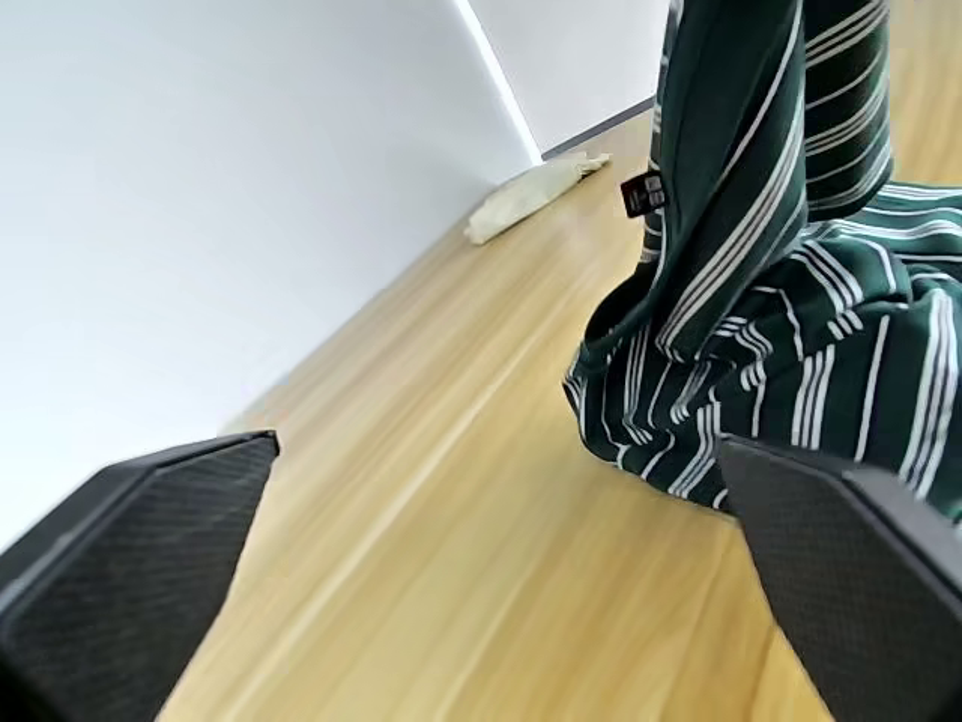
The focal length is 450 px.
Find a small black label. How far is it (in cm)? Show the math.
Position in the image: (650, 188)
Opposite edges: (625, 199), (664, 188)
Size in the image = sqrt((664 - 625)^2 + (199 - 188)^2) = 41 px
Actual size ≈ 1.4 cm
Depth = focal length * actual size / size in the image = 450 * 1.4 / 41 = 15.4 cm
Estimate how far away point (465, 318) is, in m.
0.520
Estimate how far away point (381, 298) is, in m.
0.780
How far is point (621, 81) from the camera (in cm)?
78.7
